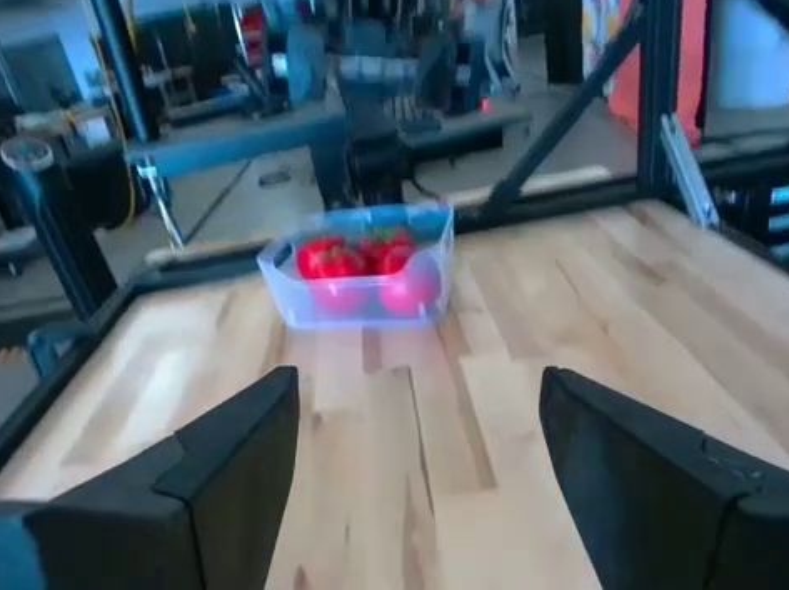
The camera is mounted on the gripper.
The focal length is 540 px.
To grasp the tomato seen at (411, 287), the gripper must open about six centimetres.
